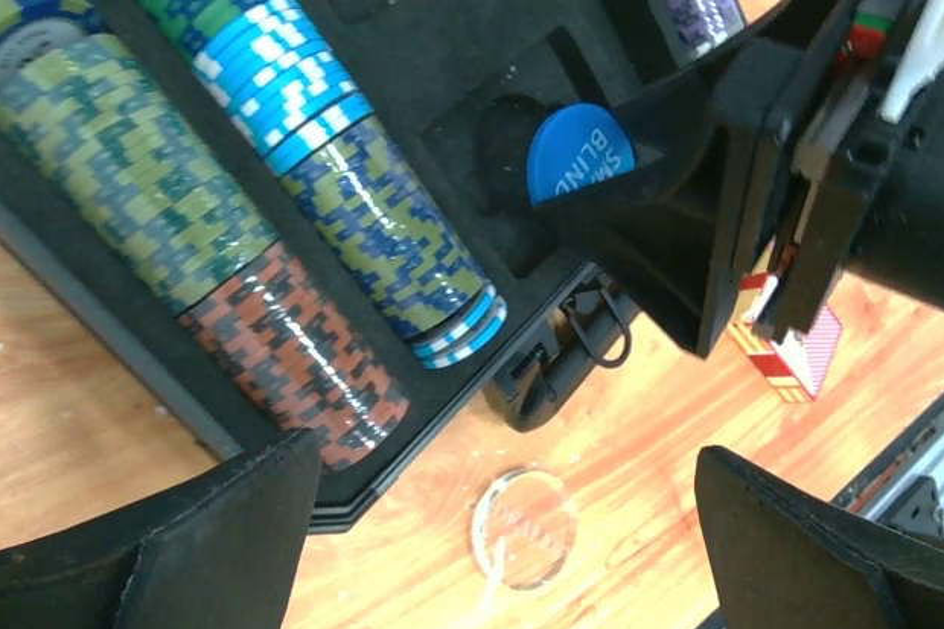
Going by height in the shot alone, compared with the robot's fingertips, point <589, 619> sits lower.
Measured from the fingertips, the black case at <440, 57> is 16.1 centimeters away.
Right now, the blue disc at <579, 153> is 14.0 centimeters from the gripper tips.
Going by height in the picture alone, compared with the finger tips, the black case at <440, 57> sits higher.
